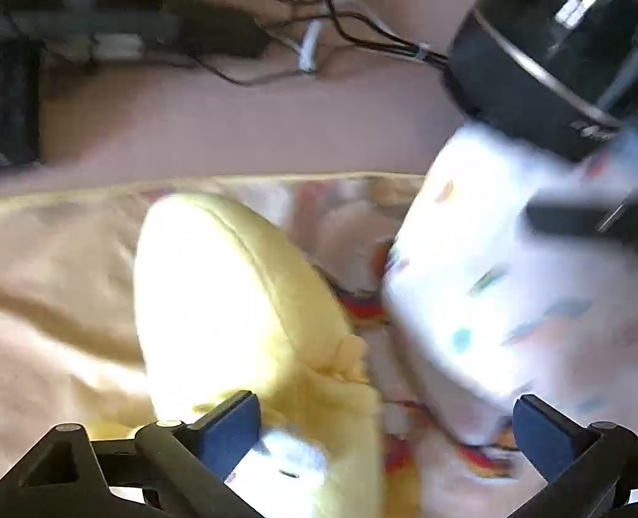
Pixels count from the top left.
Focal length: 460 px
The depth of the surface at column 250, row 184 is 14.0 in.
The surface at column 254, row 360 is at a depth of 7.1 in.
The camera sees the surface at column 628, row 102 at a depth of 15.1 in.
